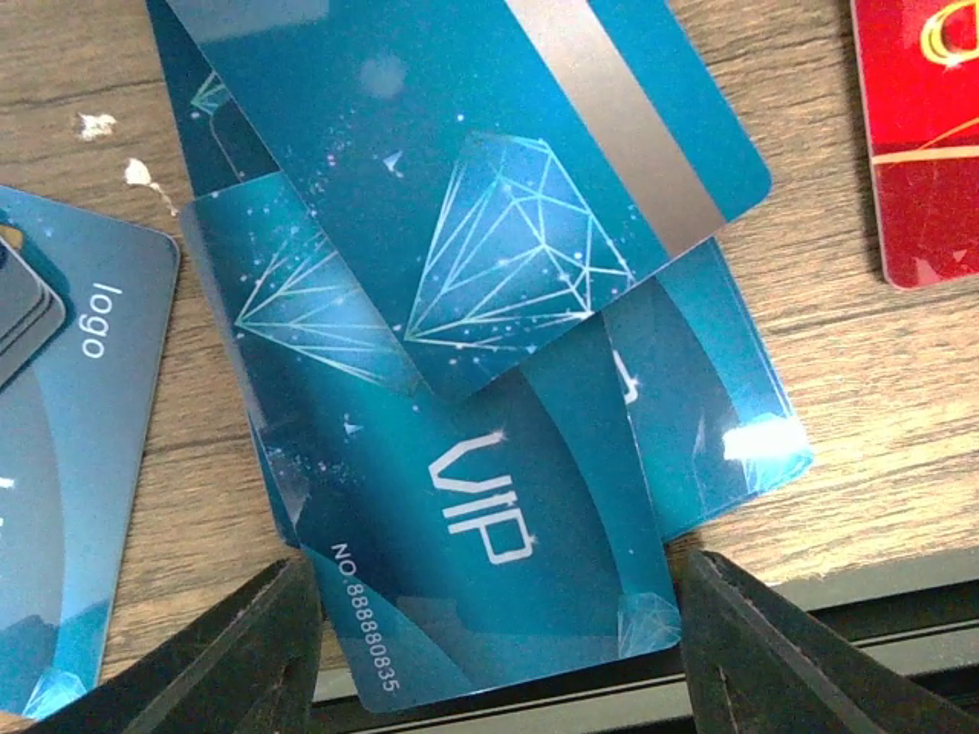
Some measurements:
In this shot, the vertical image direction of the blue card located at (505, 161) with respect to the red card located at (915, 45) is down.
With respect to the red card located at (915, 45), the fingertips show up on the left side of the frame.
In the image, the blue card located at (505, 161) is, relative to the red card located at (915, 45), on the left.
